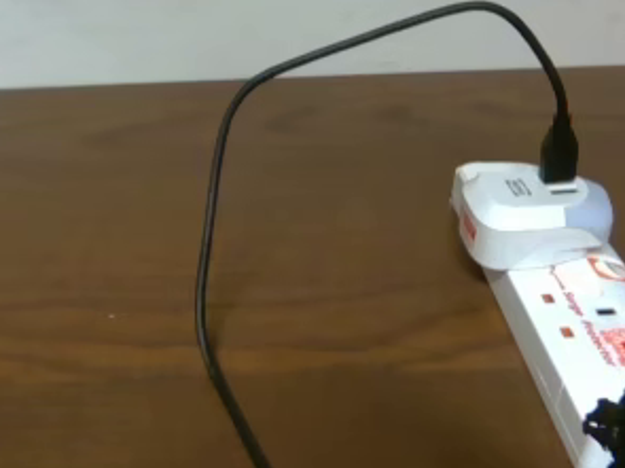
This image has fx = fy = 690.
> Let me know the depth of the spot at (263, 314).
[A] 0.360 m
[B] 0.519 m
[A] 0.360 m
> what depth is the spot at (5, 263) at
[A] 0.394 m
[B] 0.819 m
[A] 0.394 m
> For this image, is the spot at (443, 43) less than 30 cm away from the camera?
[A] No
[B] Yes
[A] No
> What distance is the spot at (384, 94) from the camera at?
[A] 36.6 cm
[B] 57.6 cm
[B] 57.6 cm
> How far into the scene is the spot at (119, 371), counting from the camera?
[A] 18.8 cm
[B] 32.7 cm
[B] 32.7 cm
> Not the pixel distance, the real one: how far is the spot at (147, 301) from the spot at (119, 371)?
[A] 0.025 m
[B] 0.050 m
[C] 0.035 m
[B] 0.050 m
